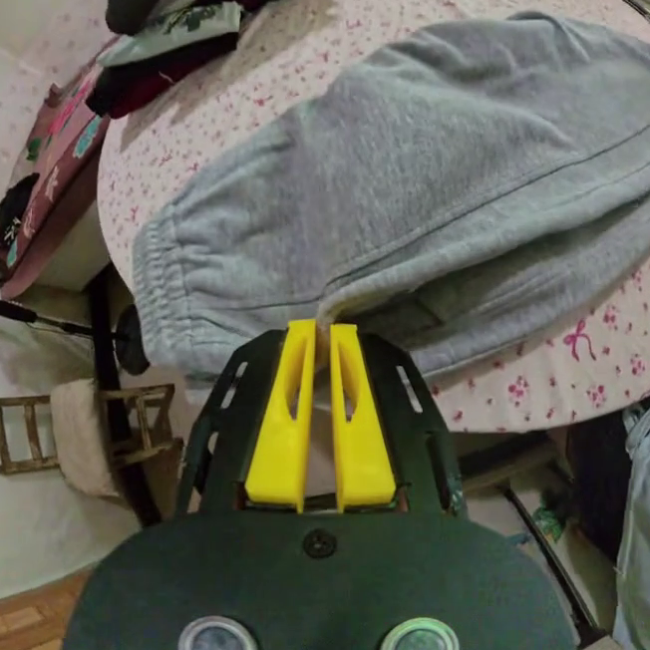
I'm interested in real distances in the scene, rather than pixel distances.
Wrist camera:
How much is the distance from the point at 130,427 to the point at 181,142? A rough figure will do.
238 cm.
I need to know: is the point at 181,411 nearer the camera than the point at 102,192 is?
No.
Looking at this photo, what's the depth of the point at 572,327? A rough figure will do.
22 cm.
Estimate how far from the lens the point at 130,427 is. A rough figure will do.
194 cm.
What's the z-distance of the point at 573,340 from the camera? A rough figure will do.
22 cm.
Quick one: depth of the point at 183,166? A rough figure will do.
42 cm.
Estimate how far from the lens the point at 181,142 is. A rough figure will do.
43 cm.
